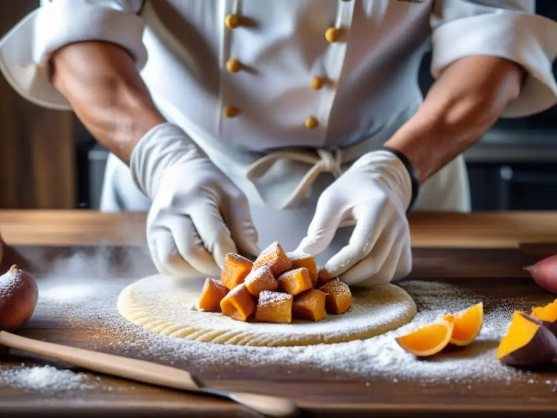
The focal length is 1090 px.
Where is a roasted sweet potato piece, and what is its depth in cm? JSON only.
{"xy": [235, 270], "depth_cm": 109.3}
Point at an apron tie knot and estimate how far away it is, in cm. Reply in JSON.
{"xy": [301, 157], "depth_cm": 137.4}
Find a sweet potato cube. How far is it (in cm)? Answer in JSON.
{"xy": [238, 303], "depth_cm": 106.2}
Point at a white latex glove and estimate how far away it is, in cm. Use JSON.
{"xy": [189, 206], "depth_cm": 118.2}
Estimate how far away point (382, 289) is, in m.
1.177
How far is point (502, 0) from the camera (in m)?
1.350
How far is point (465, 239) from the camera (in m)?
1.417
